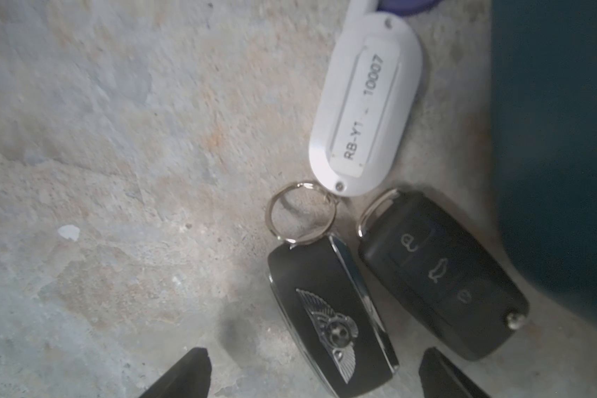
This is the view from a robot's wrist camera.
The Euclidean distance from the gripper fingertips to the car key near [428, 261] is 56 mm.
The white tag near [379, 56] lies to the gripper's right.
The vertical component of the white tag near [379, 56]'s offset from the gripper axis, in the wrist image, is 98 mm up.
